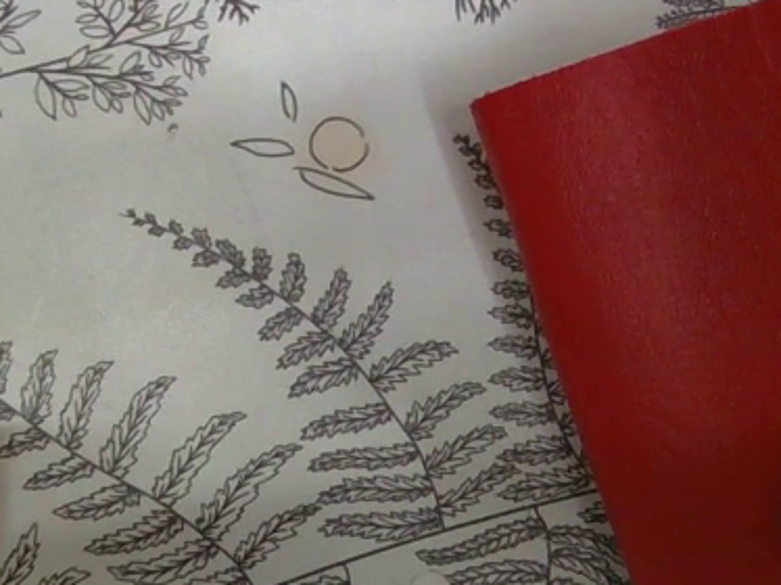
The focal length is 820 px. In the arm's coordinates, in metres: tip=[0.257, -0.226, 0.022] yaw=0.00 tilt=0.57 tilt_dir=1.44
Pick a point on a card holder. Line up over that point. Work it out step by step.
Card holder: pixel (765, 253)
Going straight down, the gripper lands at: (384, 472)
Offset right in the picture ≈ 0.044 m
Offset up in the picture ≈ 0.026 m
Picture right, in the arm's axes = (cos(yaw), sin(yaw)) = (cos(0.00), sin(0.00)) = (1.000, 0.000)
Picture up, in the arm's axes = (-sin(yaw), cos(yaw)) = (0.000, 1.000)
Move = offset right × picture right + offset up × picture up = 0.044 × (1.000, 0.000) + 0.026 × (0.000, 1.000) = (0.044, 0.026) m
New position = tip + move = (0.257, -0.226) + (0.044, 0.026) = (0.301, -0.200) m
Distance to move = √(0.044² + 0.026²) = 0.051 m
Lined up to begin with (within 0.02 m)? 0.051 ≥ 0.02, so no
